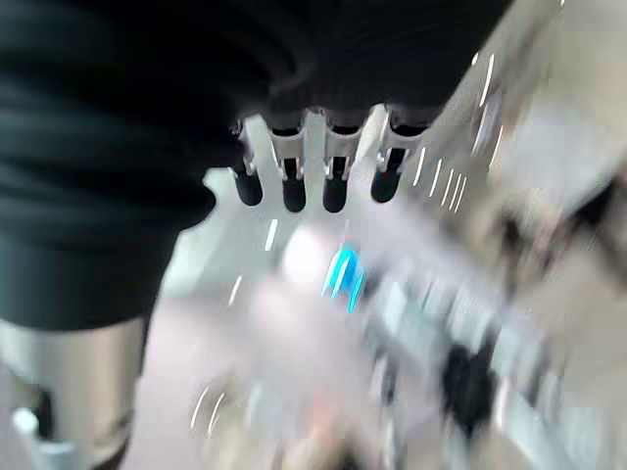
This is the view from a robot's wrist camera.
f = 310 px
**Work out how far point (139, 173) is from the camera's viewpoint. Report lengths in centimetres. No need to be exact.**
Around 7 cm.

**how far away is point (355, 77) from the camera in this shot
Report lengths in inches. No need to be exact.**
Around 3 in.

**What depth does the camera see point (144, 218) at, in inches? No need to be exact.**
Around 3 in.

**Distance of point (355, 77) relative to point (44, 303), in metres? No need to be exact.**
Around 0.09 m.

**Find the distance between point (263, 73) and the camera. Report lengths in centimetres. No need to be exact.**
Around 7 cm.

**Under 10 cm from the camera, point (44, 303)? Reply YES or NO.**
YES.

